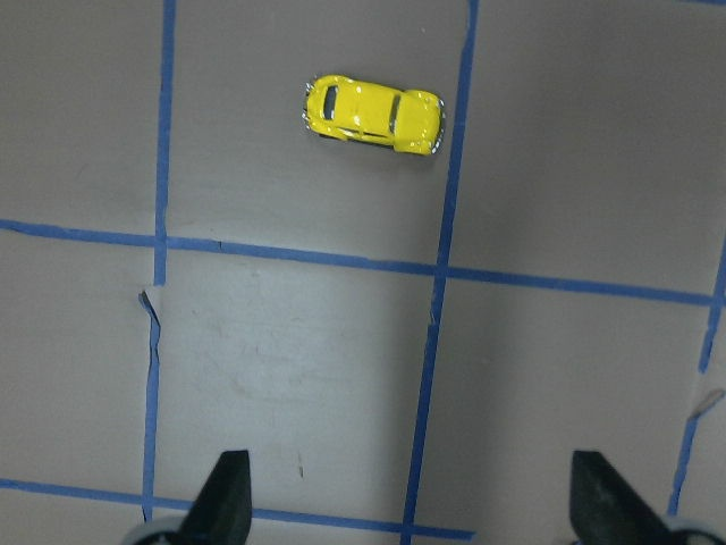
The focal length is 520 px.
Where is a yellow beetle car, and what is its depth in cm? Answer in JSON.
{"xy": [346, 108], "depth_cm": 39.9}
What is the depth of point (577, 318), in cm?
44.6
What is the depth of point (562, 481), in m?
0.465
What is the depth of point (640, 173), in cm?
43.1
